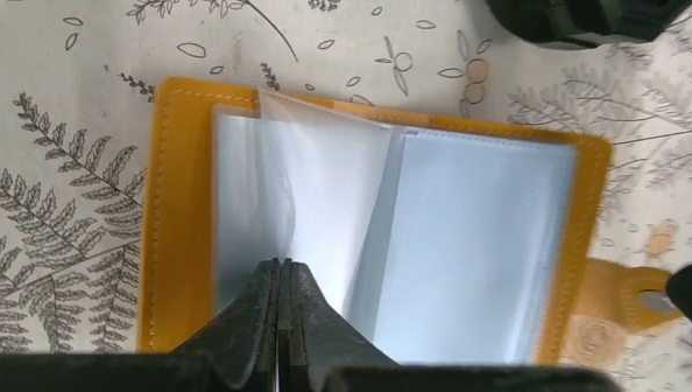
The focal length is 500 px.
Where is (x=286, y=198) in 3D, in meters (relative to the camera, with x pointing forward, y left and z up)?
(0.142, 0.017, -0.001)

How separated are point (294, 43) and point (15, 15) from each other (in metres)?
0.080

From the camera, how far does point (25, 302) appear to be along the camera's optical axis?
5.52 inches

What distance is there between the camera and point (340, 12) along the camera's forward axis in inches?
6.54

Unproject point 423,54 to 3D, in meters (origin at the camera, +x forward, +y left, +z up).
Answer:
(0.182, -0.027, 0.050)

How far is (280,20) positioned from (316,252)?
74 millimetres

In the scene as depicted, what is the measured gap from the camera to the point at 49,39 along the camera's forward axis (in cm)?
13.1

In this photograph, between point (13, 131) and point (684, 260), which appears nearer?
point (13, 131)

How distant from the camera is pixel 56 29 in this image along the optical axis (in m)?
0.132

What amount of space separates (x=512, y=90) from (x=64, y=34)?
0.516 ft

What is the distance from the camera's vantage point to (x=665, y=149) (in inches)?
9.61

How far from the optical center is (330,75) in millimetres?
169

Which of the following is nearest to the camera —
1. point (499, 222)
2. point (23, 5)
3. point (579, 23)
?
point (23, 5)

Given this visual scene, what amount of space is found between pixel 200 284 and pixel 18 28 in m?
0.086

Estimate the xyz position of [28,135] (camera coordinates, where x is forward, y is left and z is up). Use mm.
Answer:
(133, 90, 17)

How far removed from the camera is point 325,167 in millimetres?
147

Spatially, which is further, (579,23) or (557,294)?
(557,294)

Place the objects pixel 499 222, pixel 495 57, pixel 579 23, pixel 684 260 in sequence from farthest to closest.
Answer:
pixel 684 260
pixel 495 57
pixel 499 222
pixel 579 23

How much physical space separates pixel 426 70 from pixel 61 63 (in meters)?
0.120

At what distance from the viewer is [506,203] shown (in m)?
0.173

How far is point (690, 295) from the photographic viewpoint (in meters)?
0.139

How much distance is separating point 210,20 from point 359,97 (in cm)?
5.5

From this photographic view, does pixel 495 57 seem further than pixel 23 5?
Yes
